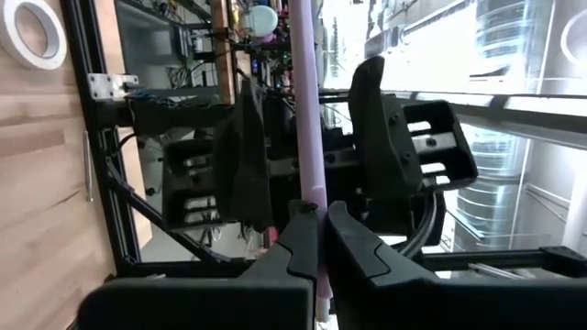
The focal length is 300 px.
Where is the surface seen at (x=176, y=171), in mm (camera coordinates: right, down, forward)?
(-75, 3, 188)

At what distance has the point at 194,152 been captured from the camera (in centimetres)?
19.7

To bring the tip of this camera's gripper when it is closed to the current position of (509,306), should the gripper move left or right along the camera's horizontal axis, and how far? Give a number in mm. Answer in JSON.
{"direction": "right", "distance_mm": 16}

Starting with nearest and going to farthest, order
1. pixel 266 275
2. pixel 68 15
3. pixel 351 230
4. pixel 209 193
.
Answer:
pixel 266 275 < pixel 351 230 < pixel 209 193 < pixel 68 15

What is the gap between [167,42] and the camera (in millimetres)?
2648

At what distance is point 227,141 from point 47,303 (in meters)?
0.541

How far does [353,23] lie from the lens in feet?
15.854

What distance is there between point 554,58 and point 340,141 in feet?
8.361

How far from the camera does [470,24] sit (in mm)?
2610

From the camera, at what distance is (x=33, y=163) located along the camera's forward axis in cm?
46.8

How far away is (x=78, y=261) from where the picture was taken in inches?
21.93

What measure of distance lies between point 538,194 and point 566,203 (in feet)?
0.681

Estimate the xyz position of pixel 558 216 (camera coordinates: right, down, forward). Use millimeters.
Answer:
(1725, 324, 1930)

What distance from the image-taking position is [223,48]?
5.679ft

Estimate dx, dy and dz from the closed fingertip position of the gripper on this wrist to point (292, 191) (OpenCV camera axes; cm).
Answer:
(-1.2, -0.5, 6.9)

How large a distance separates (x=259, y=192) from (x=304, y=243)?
0.079 metres

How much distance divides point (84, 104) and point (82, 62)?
80mm

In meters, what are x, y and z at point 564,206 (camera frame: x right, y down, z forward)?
(1.736, 0.253, 1.895)

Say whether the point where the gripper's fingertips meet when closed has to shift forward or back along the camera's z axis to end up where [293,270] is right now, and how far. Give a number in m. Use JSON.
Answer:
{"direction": "back", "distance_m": 0.049}

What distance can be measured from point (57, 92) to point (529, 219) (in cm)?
270.1

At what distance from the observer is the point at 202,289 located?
0.035 meters

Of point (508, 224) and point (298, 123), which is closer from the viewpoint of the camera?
point (298, 123)

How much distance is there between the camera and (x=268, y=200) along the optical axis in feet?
0.501

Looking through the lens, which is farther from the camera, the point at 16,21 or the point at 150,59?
the point at 150,59

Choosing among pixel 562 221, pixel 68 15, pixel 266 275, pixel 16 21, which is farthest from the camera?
pixel 562 221

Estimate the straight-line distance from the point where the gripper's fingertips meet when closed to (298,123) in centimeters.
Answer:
3.6

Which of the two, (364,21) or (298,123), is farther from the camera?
(364,21)
